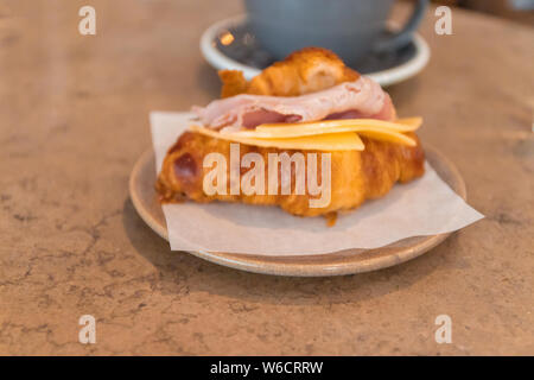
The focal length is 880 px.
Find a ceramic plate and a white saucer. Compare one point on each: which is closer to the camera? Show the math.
Ceramic plate: at (298, 263), depth ≈ 39.3 cm
White saucer: at (253, 58), depth ≈ 62.3 cm
Depths: 39.3 < 62.3
Answer: ceramic plate
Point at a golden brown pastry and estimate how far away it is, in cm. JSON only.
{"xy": [343, 164], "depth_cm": 43.4}
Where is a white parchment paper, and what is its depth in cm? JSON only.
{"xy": [305, 233], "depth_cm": 42.7}
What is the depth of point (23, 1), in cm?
82.2
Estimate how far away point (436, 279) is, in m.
0.416
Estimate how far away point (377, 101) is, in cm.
45.3
